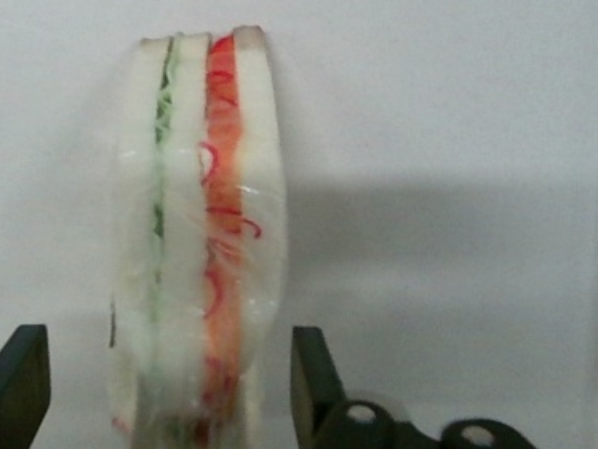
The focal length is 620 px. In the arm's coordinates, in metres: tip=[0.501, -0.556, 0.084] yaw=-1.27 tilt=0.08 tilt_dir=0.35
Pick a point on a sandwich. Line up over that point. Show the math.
Sandwich: at (194, 238)
Spot straight below the gripper: (174, 341)
Offset right in the picture ≈ 0.005 m
Offset up in the picture ≈ 0.028 m
Picture right, in the arm's axes = (cos(yaw), sin(yaw)) = (cos(-1.27), sin(-1.27)) = (0.296, -0.955)
Picture up, in the arm's axes = (-sin(yaw), cos(yaw)) = (0.955, 0.296)
Move = offset right × picture right + offset up × picture up = 0.005 × (0.296, -0.955) + 0.028 × (0.955, 0.296) = (0.028, 0.004) m
Goal = tip + move = (0.501, -0.556) + (0.028, 0.004) = (0.529, -0.552) m
Length of the move = √(0.028² + 0.004²) = 0.028 m
Lined up before the move (within 0.02 m)? 0.028 ≥ 0.02, so no
